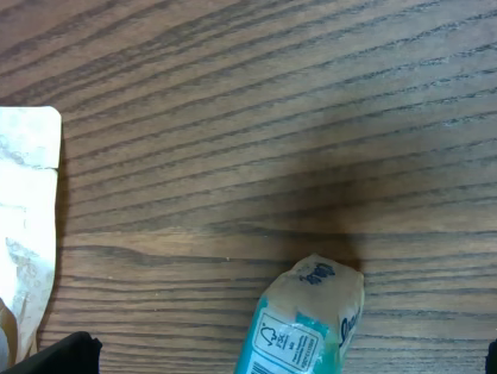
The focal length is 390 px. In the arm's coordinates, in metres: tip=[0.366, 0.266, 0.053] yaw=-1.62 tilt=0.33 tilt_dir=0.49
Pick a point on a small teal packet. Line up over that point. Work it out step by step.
Small teal packet: pixel (308, 315)
Going straight down, the gripper lands at: (306, 344)
Error right in the picture ~ 0.000 m
Error up in the picture ~ 0.008 m
Picture right, in the arm's axes = (cos(yaw), sin(yaw)) = (cos(-1.62), sin(-1.62)) = (-0.049, -0.999)
Picture up, in the arm's axes = (-sin(yaw), cos(yaw)) = (0.999, -0.049)
Move = error right * picture right + error up * picture up = 0.000 * (-0.049, -0.999) + 0.008 * (0.999, -0.049) = (0.008, 0.000) m
New position = tip + move = (0.366, 0.266) + (0.008, 0.000) = (0.374, 0.266) m
Distance to move = sqrt(0.008**2 + 0.000**2) = 0.008 m
Already lined up (within 0.02 m)? 0.008 < 0.02, so yes
